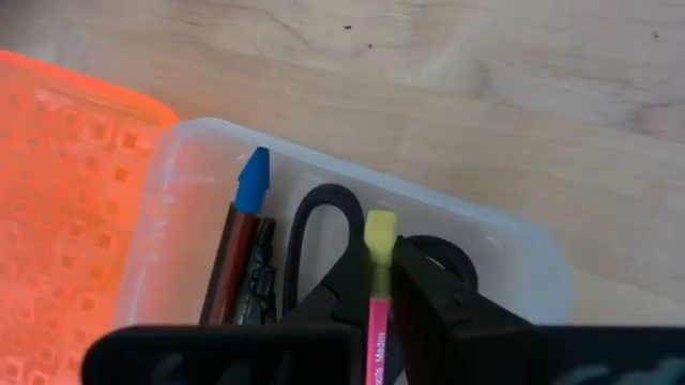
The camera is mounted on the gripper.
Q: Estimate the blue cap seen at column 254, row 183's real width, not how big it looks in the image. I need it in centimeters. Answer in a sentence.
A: For the blue cap seen at column 254, row 183, the width is 1.2 centimeters.
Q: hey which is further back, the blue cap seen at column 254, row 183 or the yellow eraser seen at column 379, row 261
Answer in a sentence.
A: Checking the blue cap seen at column 254, row 183 against the yellow eraser seen at column 379, row 261, the farther from the camera turns out to be the blue cap.
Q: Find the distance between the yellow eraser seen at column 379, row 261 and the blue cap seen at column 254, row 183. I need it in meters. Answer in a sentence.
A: A straight line from the yellow eraser seen at column 379, row 261 to the blue cap seen at column 254, row 183 would be 0.063 meters long.
